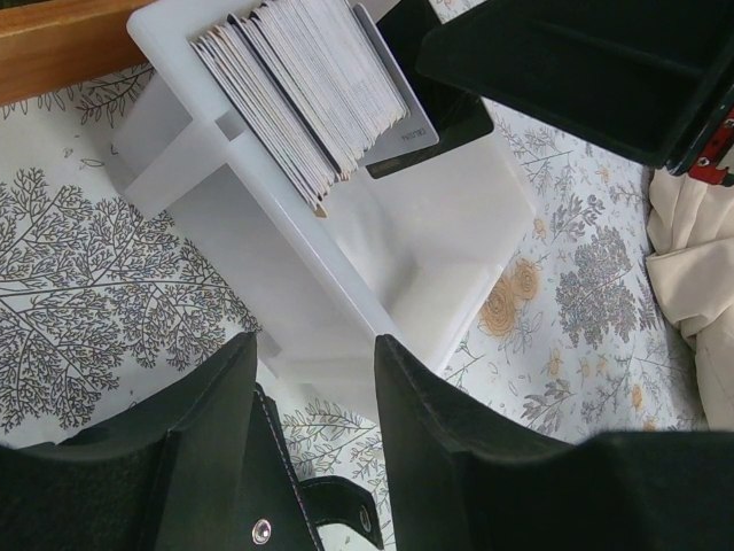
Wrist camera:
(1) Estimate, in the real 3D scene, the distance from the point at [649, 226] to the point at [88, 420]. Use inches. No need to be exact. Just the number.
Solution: 21
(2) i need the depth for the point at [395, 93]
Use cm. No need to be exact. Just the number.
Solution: 17
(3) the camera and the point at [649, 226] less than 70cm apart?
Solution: Yes
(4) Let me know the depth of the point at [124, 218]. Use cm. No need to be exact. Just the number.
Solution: 18
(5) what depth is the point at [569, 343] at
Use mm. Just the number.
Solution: 393
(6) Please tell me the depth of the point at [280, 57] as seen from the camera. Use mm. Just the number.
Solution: 142
